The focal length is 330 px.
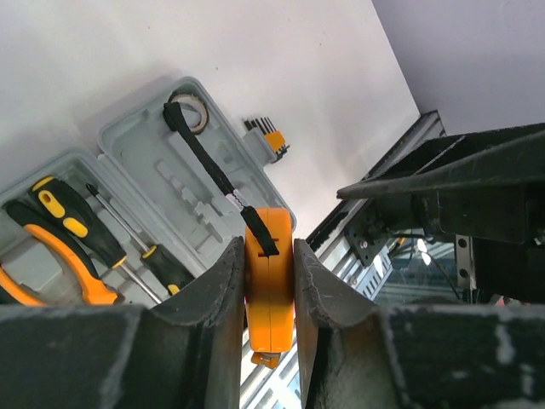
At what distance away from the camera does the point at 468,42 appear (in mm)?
586

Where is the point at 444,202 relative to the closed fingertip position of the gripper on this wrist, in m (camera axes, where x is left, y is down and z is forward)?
(-0.106, -0.020, 0.052)

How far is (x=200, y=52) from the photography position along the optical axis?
361mm

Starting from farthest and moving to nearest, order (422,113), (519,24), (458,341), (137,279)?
1. (422,113)
2. (519,24)
3. (137,279)
4. (458,341)

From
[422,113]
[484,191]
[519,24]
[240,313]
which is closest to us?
[240,313]

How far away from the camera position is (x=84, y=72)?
0.939 feet

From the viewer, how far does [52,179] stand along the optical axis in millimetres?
243

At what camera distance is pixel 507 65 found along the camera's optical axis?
0.57 metres

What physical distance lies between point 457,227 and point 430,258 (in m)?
0.39

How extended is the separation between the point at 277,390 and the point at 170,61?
1.228 ft

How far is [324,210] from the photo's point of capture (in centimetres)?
45.6

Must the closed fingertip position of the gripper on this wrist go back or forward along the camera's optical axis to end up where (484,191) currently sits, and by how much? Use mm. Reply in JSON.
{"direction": "forward", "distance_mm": 31}

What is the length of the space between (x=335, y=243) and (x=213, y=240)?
0.19 metres

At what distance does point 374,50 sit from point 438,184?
51.4cm

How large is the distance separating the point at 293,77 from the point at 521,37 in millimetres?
406

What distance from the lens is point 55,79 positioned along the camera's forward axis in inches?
10.69

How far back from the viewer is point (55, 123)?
268 millimetres

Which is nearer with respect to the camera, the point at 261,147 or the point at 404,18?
the point at 261,147

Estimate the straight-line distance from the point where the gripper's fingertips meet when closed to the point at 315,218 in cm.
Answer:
30.0

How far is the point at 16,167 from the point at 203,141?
155 millimetres

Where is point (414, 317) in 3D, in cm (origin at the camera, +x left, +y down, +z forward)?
(-1.4, 1.1, 3.3)

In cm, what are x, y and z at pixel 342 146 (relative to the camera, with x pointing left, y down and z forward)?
(-10.2, -8.8, 49.7)

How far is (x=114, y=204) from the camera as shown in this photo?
272 millimetres

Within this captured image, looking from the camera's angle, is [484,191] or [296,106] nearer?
[484,191]

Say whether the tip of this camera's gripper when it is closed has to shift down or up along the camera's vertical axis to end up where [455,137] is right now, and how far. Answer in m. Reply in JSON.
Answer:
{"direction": "up", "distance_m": 0.057}

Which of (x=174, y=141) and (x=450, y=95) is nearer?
(x=174, y=141)

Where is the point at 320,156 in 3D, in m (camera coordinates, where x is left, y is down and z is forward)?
(-0.064, -0.068, 0.464)
